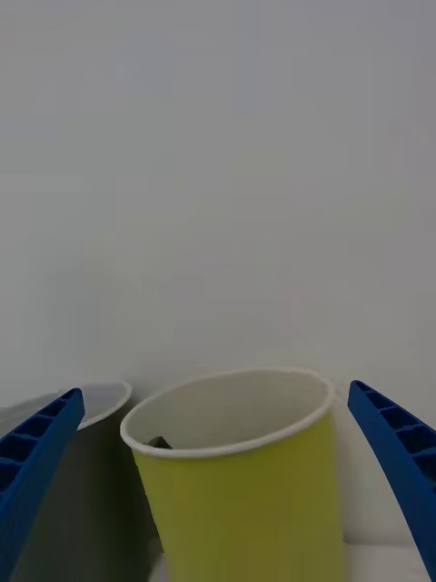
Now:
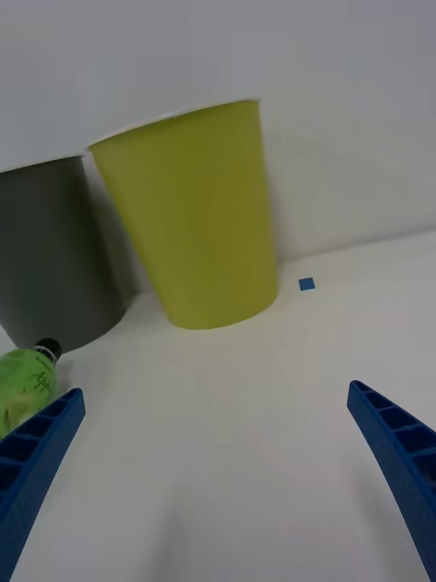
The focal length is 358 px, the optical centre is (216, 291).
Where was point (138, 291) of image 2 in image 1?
hidden
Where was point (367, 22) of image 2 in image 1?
out of view
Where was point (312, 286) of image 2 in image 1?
out of view
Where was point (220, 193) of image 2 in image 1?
[264, 526]
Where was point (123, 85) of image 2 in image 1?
[182, 319]
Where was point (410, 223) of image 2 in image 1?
out of view
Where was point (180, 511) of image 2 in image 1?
out of view
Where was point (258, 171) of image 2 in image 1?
[319, 483]
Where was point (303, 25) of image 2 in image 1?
[384, 284]
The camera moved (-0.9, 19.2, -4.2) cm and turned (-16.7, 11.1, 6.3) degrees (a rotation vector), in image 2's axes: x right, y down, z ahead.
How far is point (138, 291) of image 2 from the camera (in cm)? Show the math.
Same point in image 1: hidden, so can't triangulate
Estimated depth ≈ 60.8 cm
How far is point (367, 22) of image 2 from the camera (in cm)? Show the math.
Same point in image 1: out of view, so can't triangulate
Estimated depth ≈ 43.2 cm
